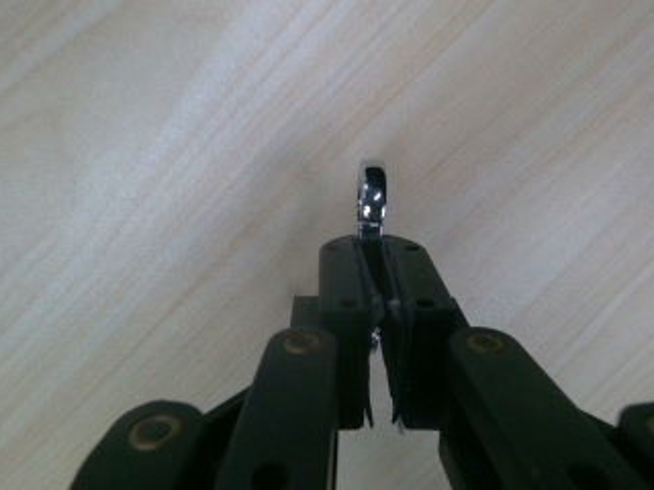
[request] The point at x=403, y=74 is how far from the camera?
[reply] approximately 0.133 m
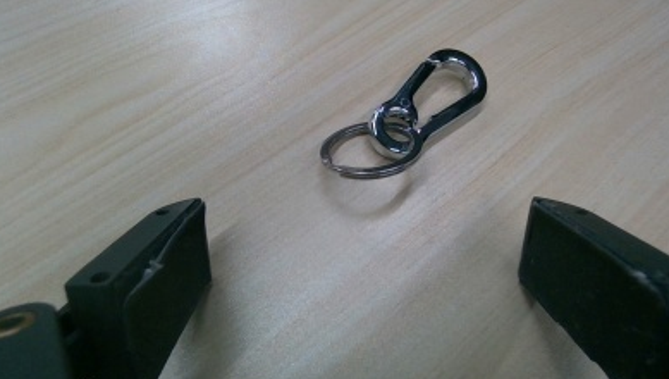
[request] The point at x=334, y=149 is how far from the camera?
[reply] approximately 0.120 m
